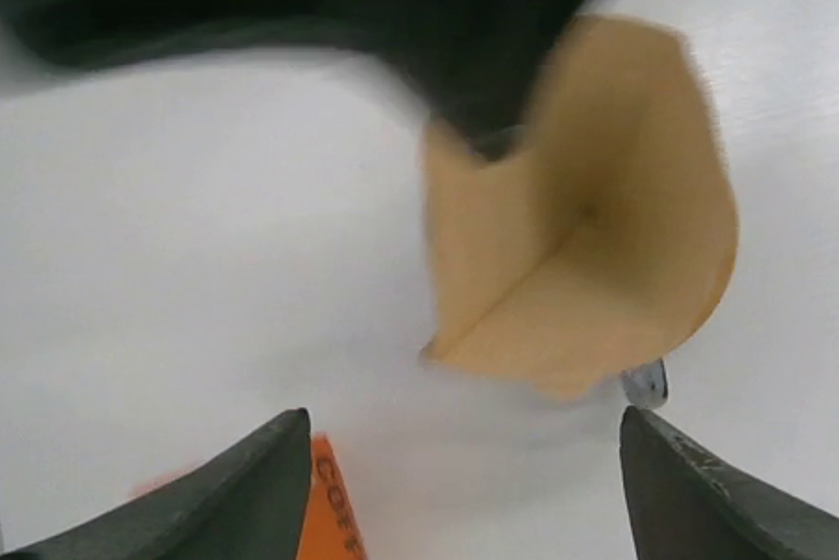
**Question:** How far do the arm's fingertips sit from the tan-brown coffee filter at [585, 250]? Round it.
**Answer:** 0.15 meters

